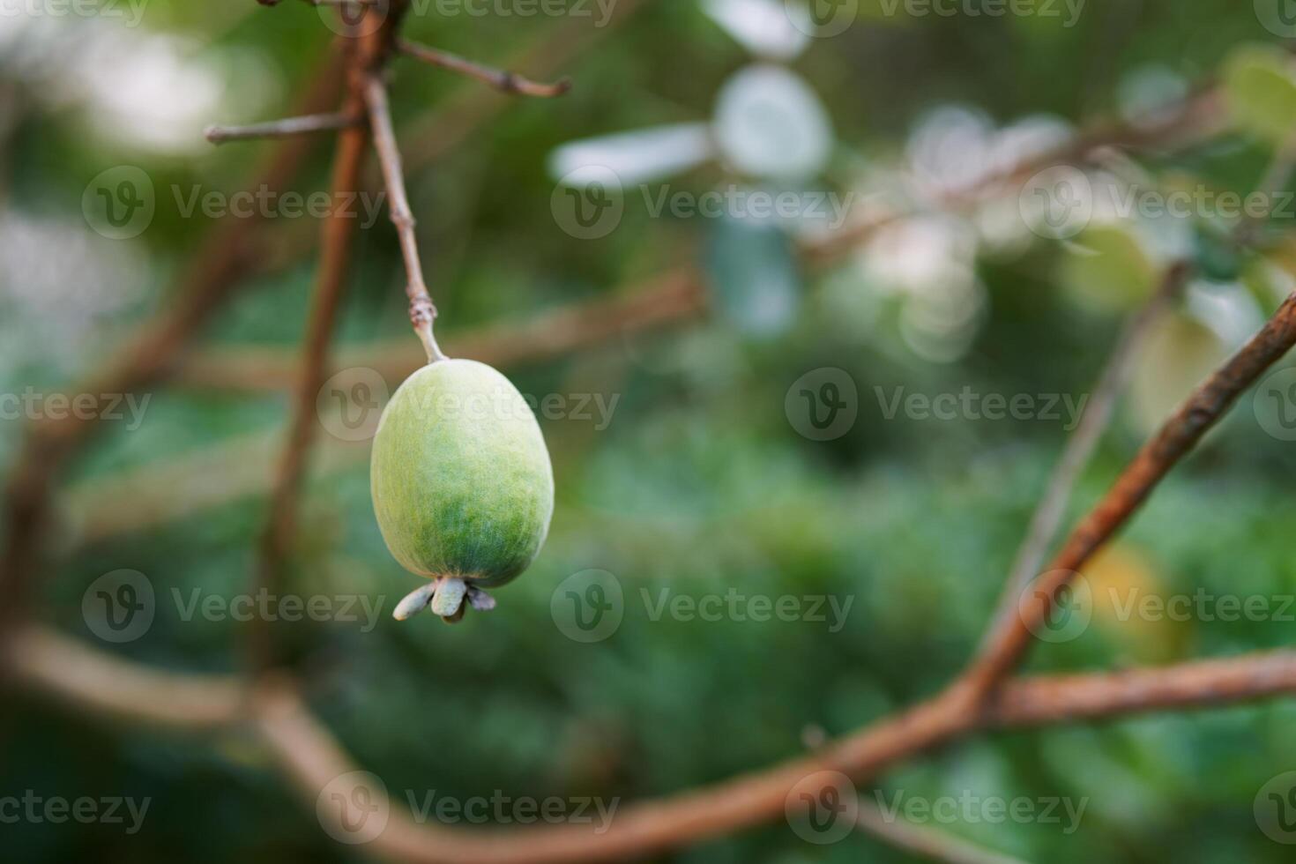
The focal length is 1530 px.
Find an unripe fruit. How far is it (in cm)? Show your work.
Location: (460, 485)
Edge pixels: (458, 361), (460, 614)
Size in the image = √((460 − 458)² + (614 − 361)²) = 253 px
Physical size ≈ 5.1 cm
Depth = focal length × physical size / size in the image = 1530 × 5.1 / 253 = 30.8 cm
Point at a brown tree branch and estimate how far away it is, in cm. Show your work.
Location: (315, 350)
Edge pixels: (258, 666), (367, 13)
Size in the image = √((367 − 258)² + (666 − 13)²) = 662 px
Physical size ≈ 17.8 cm
Depth = focal length × physical size / size in the image = 1530 × 17.8 / 662 = 41.1 cm
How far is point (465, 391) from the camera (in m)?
0.310
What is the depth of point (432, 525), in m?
0.305
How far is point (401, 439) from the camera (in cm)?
31.0
